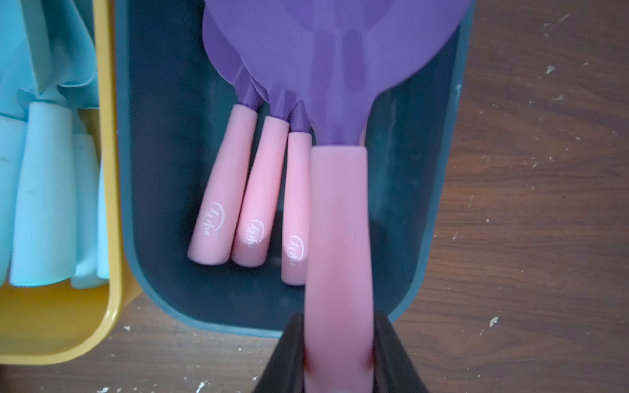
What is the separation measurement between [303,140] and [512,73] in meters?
0.17

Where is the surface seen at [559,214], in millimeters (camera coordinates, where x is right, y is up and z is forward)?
(214, -15, 190)

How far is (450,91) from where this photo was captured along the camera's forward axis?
122 millimetres

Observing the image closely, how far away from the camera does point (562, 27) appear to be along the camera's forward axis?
0.549ft

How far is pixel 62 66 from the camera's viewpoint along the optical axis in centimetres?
14.2

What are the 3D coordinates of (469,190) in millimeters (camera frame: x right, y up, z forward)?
(130, 5, 188)

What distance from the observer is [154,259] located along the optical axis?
0.454ft

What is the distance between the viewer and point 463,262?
19.8 centimetres

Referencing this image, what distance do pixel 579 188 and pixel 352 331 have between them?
0.25 metres

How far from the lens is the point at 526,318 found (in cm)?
20.6

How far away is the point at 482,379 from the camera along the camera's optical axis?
0.710ft

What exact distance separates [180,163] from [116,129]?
0.04 meters

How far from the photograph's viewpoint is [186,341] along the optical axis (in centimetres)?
21.1

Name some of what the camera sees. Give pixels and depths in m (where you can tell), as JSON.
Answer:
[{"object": "purple shovel", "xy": [338, 218]}, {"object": "teal box", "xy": [158, 201], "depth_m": 0.139}]

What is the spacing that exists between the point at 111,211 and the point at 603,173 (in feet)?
1.17

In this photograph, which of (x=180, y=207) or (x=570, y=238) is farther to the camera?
(x=570, y=238)
